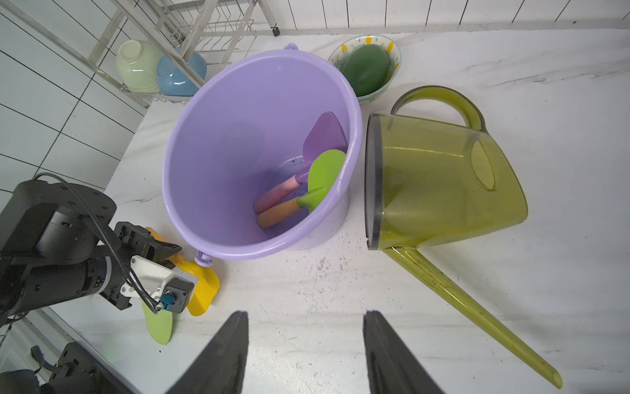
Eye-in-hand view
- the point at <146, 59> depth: 45.9 cm
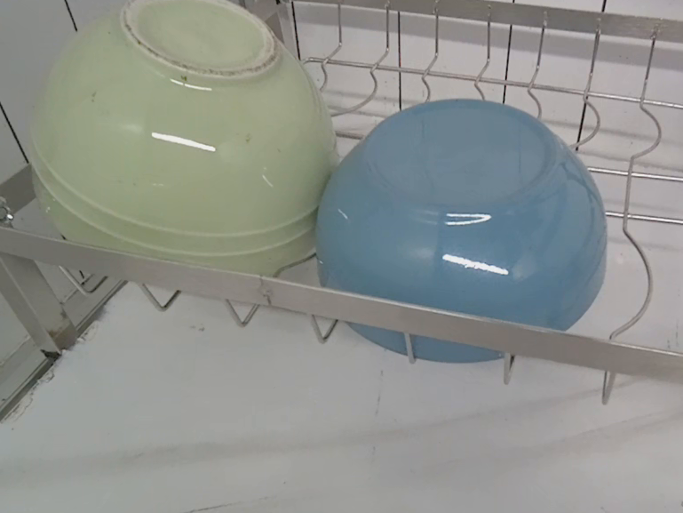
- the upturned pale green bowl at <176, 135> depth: 20.0 cm
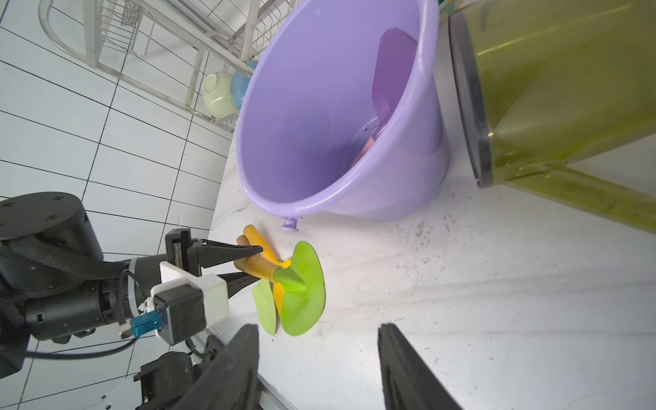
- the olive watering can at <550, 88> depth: 16.2 cm
